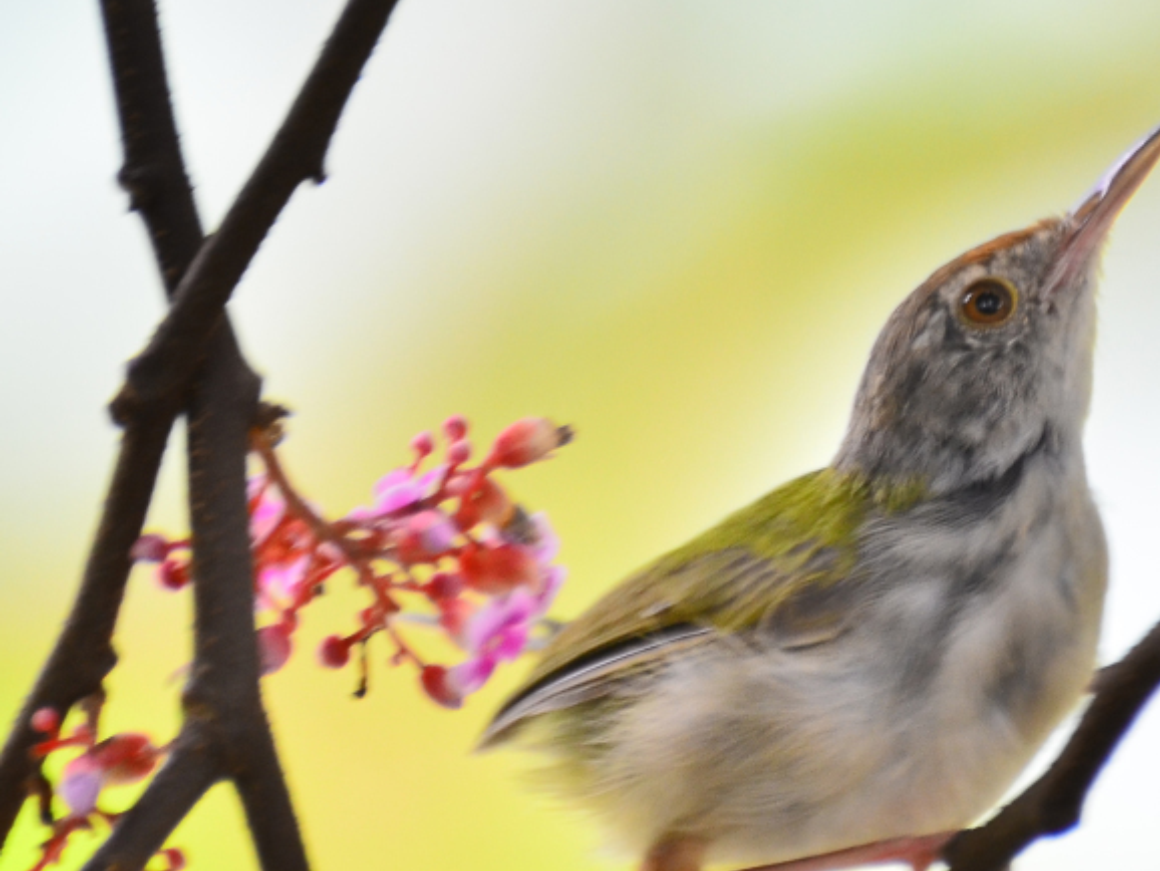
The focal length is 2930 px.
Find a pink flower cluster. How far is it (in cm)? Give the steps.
Position in the image: (406, 558)
Opposite edges: (139, 558), (556, 546)
Size in the image = √((556 - 139)² + (558 - 546)²) = 417 px
Real size ≈ 3.1 cm
Depth = focal length · real size / size in the image = 2930 · 3.1 / 417 = 21.8 cm
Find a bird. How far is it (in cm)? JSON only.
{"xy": [859, 615], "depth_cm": 24.6}
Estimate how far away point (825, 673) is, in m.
0.245
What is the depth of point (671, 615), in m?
0.264
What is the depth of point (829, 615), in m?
0.249
